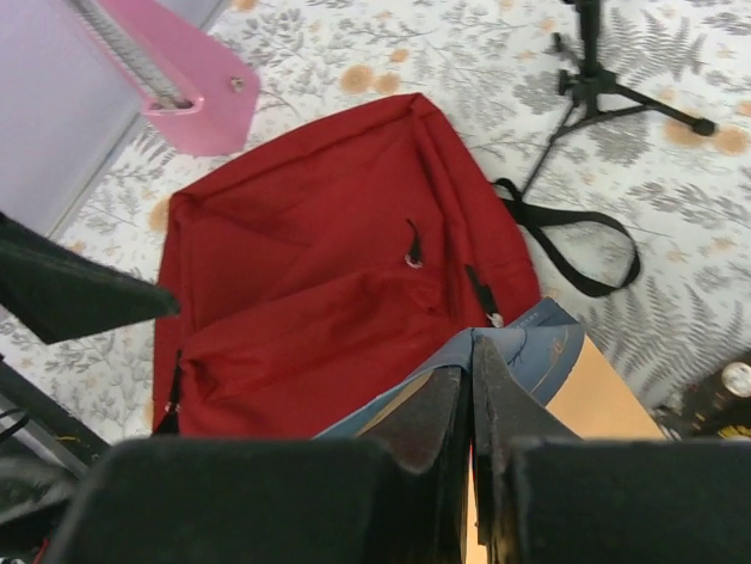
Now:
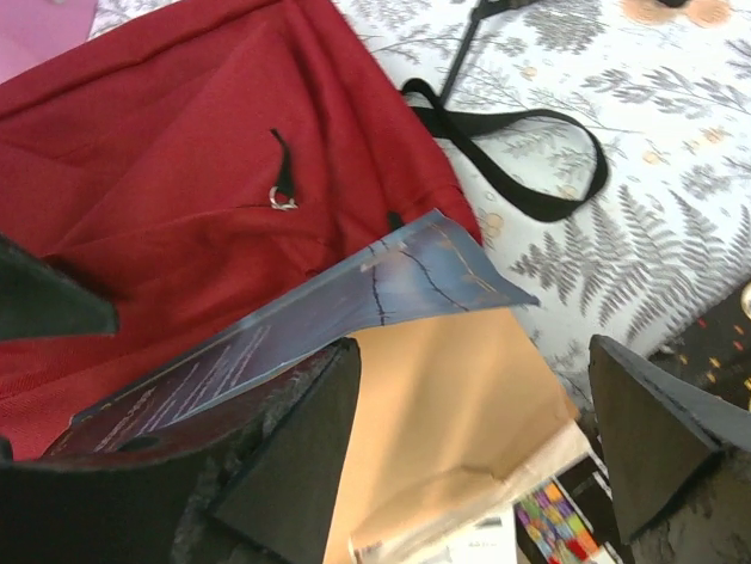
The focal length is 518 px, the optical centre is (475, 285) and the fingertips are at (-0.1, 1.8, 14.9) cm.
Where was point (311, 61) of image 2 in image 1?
[431, 165]
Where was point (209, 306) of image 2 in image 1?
[366, 335]
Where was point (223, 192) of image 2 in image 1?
[376, 257]
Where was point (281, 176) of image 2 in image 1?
[412, 246]
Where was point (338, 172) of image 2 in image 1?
[449, 246]
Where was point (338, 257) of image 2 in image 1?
[448, 305]
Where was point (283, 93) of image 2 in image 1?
[413, 189]
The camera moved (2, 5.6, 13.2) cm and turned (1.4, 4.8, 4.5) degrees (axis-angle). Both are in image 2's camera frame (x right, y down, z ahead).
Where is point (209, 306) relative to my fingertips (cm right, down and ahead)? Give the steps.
Same point in image 1: (366, 335)
Lens distortion: small
Without the rotation = (366, 335) rotated by (-1.4, -4.8, -4.5) degrees = (324, 359)
Parallax in x = 324 − 209 = 115 px
Pixels from centre = 324 − 475 = -151 px
Depth = (focal length × move right − pixels from centre × move ahead) / parallax = (518 × 2 − (-151) × 13.2) / 115 = (1036 − (-1993.2)) / 115 = 3029.2 / 115 = 26.3 cm
Right of the camera = (x − centre x) × depth / focal length = (209 − 475) × 26.3 / 518 = -13.5 cm
Down from the camera = (y − centre y) × depth / focal length = (306 − 285) × 26.3 / 518 = 1.1 cm
From the fingertips = (right, down, depth) − fingertips = (-13.5, 1.1, 26.3) − (-0.1, 1.8, 14.9) = (-13.4, -0.7, 11.4) cm
Would the fingertips close on that exact spot? no
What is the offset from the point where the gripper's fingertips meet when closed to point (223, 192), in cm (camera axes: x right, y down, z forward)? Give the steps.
Same point in image 1: (376, 257)
Lens distortion: small
Without the rotation = (376, 257) rotated by (-1.4, -4.8, -4.5) degrees = (329, 279)
Parallax in x = 329 − 223 = 106 px
Pixels from centre = 329 − 475 = -146 px
Depth = (focal length × move right − pixels from centre × move ahead) / parallax = (518 × 2 − (-146) × 13.2) / 106 = (1036 − (-1927.2)) / 106 = 2963.2 / 106 = 28.0 cm
Right of the camera = (x − centre x) × depth / focal length = (223 − 475) × 28.0 / 518 = -13.6 cm
Down from the camera = (y − centre y) × depth / focal length = (192 − 285) × 28.0 / 518 = -5.0 cm
From the fingertips = (right, down, depth) − fingertips = (-13.6, -5.0, 28.0) − (-0.1, 1.8, 14.9) = (-13.5, -6.8, 13.1) cm
Would the fingertips close on that exact spot? no
